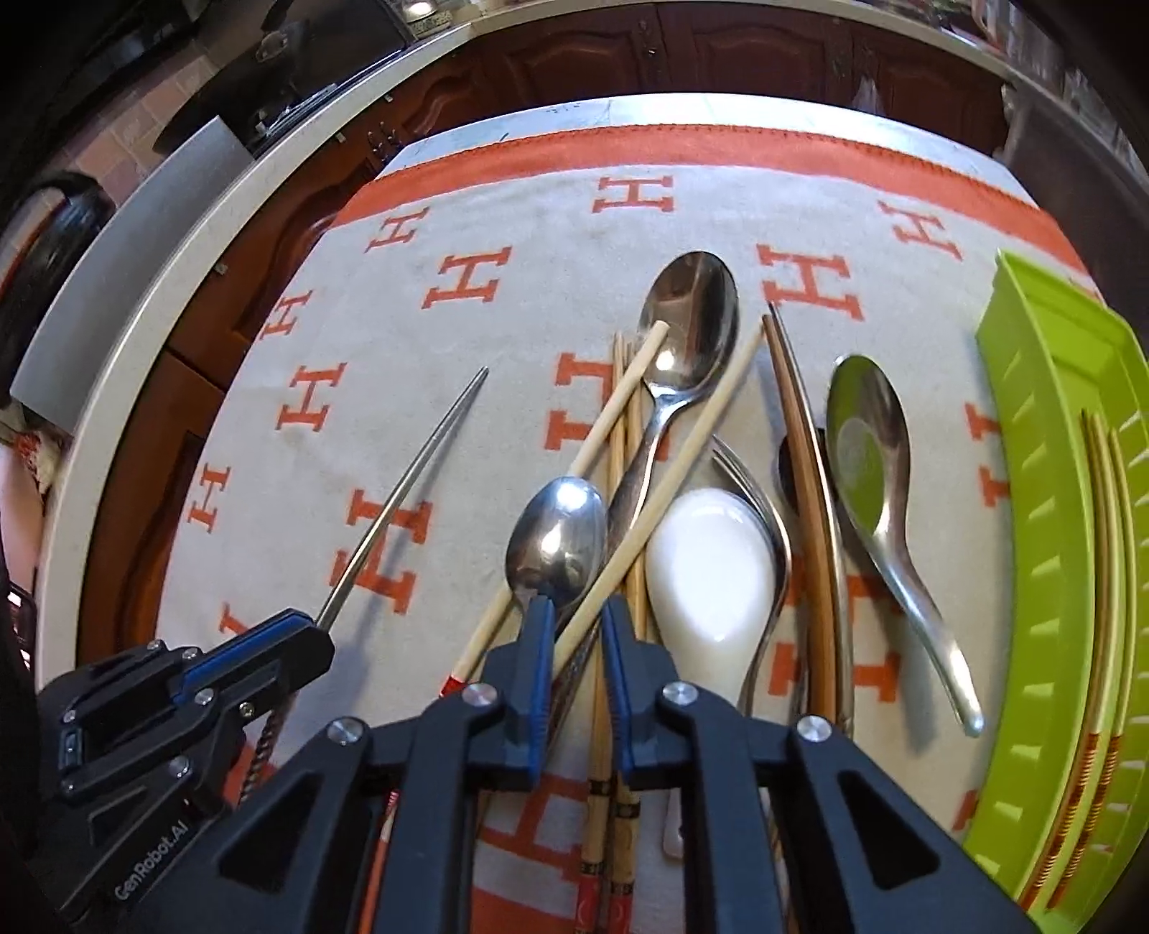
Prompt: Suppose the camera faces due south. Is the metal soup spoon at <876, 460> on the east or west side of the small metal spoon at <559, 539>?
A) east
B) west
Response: B

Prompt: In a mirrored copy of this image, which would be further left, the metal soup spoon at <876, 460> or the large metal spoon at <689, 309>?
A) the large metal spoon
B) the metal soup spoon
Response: B

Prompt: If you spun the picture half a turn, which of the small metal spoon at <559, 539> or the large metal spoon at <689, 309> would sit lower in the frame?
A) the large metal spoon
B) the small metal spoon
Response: A

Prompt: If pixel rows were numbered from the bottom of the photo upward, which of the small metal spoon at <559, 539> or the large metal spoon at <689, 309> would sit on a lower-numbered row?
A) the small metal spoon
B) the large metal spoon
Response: A

